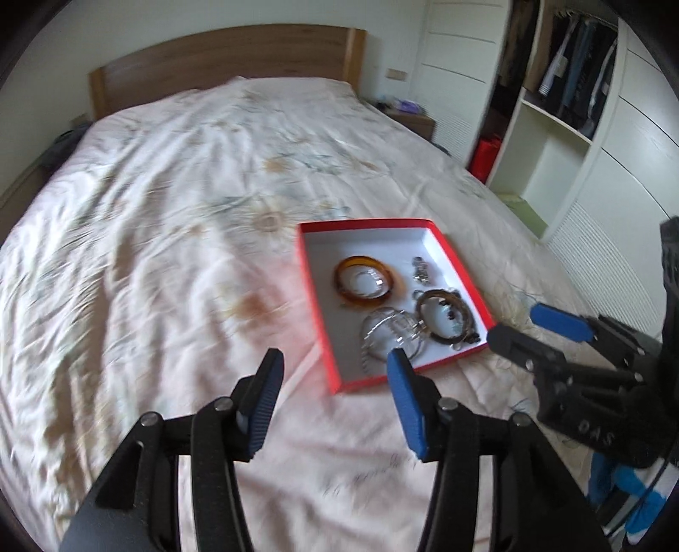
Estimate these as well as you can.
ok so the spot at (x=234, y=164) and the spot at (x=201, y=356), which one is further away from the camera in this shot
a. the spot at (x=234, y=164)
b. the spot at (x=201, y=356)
a
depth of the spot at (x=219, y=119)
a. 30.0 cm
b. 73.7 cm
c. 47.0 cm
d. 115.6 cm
b
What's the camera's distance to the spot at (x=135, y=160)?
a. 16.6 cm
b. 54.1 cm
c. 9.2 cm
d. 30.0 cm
b
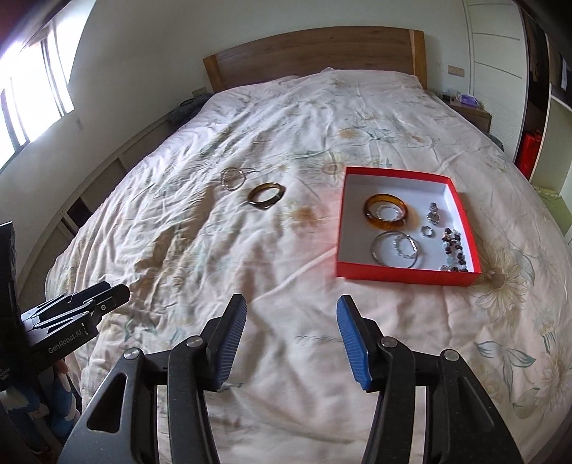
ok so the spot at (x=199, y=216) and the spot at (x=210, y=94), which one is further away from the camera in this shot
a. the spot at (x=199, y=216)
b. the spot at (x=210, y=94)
b
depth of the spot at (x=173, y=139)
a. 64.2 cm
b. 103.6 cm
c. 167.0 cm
b
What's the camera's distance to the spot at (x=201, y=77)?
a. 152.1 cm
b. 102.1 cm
a
